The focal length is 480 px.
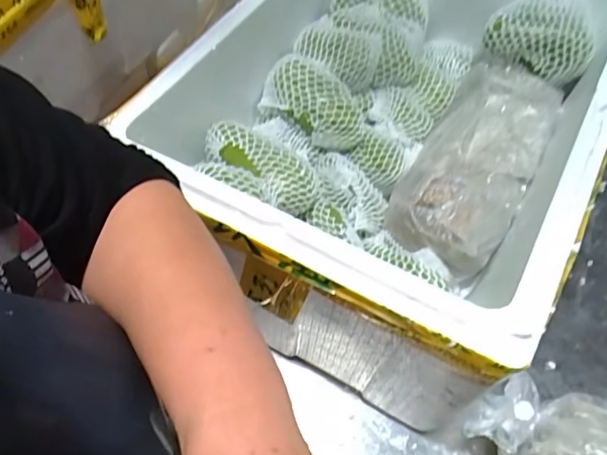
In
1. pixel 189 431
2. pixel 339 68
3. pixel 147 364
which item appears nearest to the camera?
pixel 189 431

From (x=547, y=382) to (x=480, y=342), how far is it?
0.847 feet

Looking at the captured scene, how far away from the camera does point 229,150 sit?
1.646 feet

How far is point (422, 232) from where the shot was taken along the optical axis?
0.506 m

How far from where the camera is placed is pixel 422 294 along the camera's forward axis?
339mm

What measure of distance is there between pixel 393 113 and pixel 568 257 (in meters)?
0.324

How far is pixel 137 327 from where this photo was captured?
229 millimetres

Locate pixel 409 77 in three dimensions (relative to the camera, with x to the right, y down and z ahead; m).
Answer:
(0.133, -0.191, 0.678)

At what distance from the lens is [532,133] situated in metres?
0.587

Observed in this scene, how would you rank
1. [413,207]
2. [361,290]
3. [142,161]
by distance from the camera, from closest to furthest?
1. [142,161]
2. [361,290]
3. [413,207]

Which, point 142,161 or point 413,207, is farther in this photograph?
point 413,207

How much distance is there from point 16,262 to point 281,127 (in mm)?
446

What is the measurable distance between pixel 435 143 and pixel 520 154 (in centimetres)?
9.0

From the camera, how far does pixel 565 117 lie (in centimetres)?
62.6

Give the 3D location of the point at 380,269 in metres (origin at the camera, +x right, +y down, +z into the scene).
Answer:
(0.052, 0.032, 0.346)

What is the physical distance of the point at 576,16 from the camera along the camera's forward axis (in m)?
0.637

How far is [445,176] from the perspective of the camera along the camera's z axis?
52.8 cm

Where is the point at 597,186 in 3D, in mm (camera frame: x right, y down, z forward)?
(232, -29, 423)

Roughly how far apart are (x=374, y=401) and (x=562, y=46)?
48.0 centimetres

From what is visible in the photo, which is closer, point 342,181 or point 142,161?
point 142,161

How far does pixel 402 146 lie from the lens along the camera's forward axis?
615 millimetres

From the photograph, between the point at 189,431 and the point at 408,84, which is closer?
the point at 189,431

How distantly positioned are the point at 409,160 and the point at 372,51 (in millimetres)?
149
